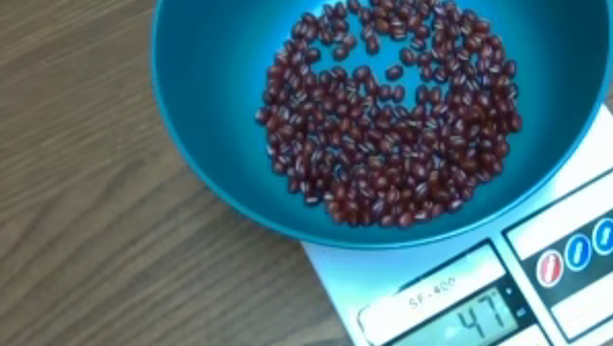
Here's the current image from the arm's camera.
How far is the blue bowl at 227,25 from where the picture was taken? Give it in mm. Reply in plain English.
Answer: The depth of the blue bowl at 227,25 is 292 mm.
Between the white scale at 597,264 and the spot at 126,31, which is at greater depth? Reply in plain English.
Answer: Ranking the white scale at 597,264 and the spot at 126,31 by depth, the farther comes out as the spot at 126,31.
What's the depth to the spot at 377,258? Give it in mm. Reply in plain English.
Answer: Seen from the camera, the spot at 377,258 lies at a depth of 292 mm.
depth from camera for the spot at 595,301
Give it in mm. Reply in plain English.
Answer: The spot at 595,301 has a depth from the camera of 275 mm.
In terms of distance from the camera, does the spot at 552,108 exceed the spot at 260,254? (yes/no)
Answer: no
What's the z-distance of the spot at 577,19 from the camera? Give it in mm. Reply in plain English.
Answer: The spot at 577,19 lies at roughly 249 mm from the camera.
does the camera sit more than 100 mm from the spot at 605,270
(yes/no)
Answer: yes
